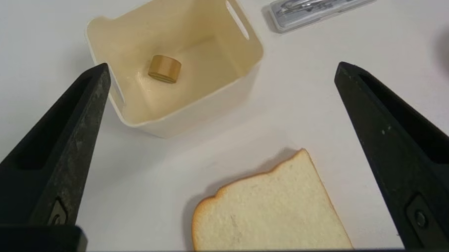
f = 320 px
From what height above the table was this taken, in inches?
about 13.4 inches
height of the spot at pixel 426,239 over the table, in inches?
about 10.0 inches
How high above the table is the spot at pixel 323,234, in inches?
about 0.8 inches
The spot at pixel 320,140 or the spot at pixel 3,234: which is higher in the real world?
the spot at pixel 3,234
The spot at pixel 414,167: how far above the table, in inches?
about 10.0 inches
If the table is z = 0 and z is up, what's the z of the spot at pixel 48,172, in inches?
about 10.6 inches
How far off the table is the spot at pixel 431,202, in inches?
about 10.1 inches
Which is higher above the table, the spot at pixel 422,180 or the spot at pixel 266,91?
the spot at pixel 422,180
